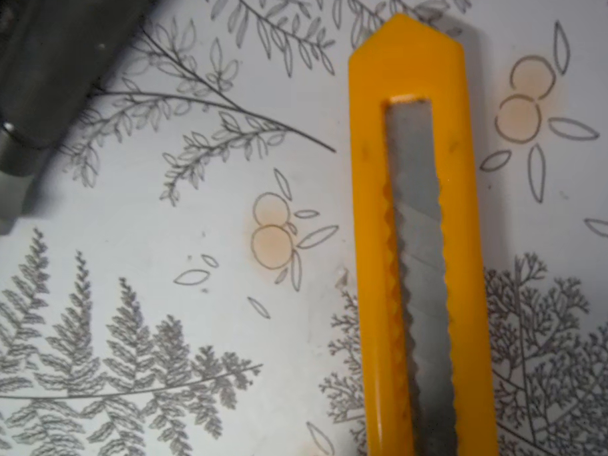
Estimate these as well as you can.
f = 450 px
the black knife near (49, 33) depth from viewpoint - 0.115 metres
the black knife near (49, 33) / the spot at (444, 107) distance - 0.081 metres
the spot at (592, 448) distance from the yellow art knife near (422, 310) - 0.048 metres
